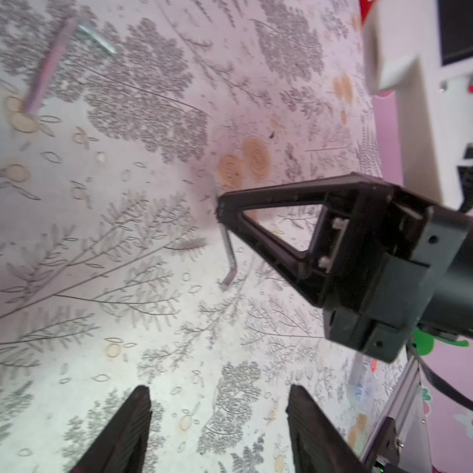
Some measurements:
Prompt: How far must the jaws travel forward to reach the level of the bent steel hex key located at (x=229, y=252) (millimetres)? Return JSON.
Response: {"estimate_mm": 131}

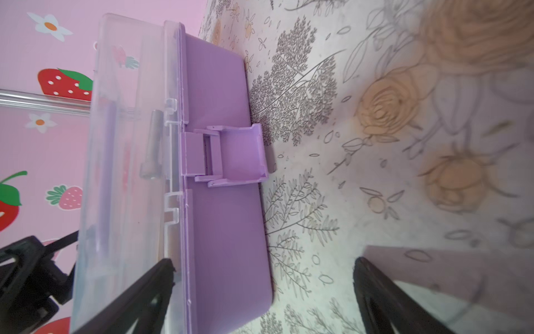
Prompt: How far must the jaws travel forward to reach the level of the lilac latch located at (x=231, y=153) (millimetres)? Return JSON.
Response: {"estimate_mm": 87}

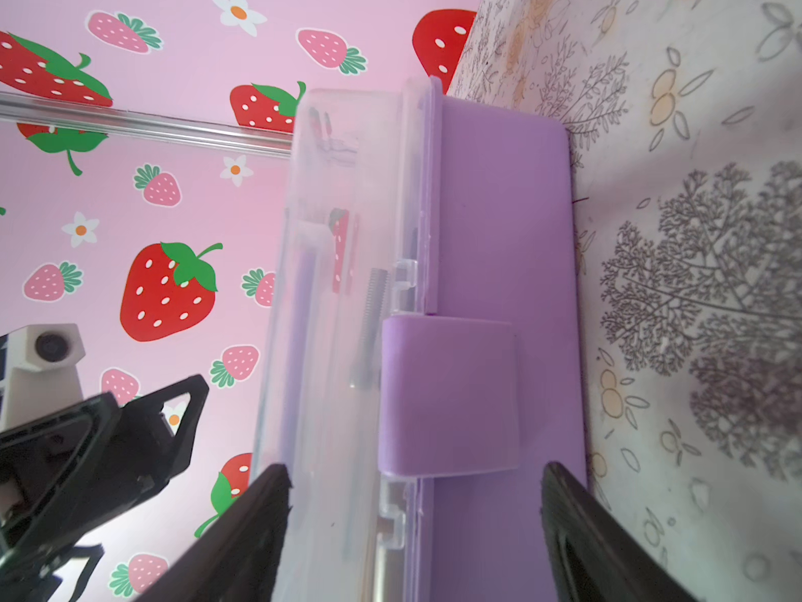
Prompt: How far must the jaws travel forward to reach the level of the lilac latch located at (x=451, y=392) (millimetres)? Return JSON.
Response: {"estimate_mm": 27}

